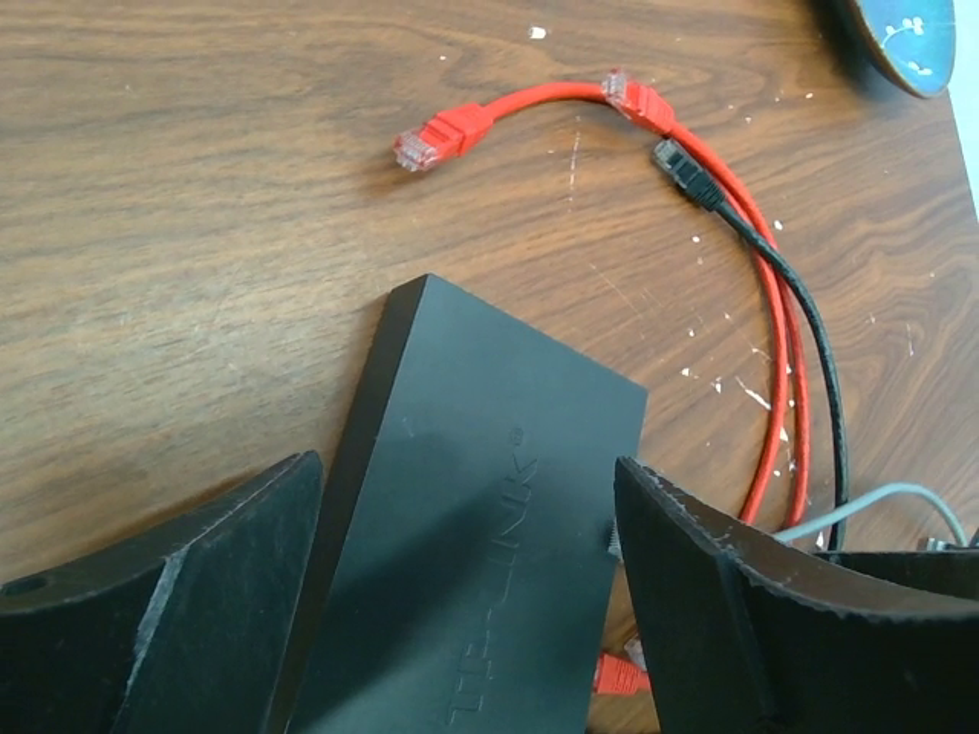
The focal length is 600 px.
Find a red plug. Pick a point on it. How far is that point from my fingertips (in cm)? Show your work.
Where the fingertips would meet: at (466, 470), depth ≈ 14.8 cm
Red plug: at (453, 130), depth ≈ 19.1 cm
Ahead = object depth - fingertip depth = 19.1 - 14.8 = 4.3 cm
Right of the fingertips ≈ -0.7 cm
Down from the fingertips ≈ -10.2 cm
Total distance = √(ahead² + right² + down²) = √(4.3² + (-0.7)² + (-10.2)²) = 11.1 cm
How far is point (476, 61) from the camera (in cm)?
22.4
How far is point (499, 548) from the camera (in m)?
0.18
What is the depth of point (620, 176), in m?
0.27
